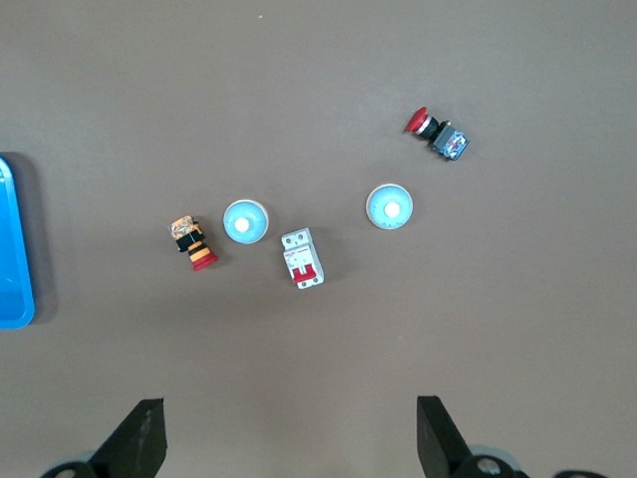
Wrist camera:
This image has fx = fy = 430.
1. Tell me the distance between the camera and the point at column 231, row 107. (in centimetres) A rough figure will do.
60 cm
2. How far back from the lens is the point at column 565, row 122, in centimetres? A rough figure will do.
58 cm
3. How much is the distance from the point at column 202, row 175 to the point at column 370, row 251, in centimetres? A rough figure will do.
27 cm
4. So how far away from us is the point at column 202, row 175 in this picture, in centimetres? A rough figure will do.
62 cm
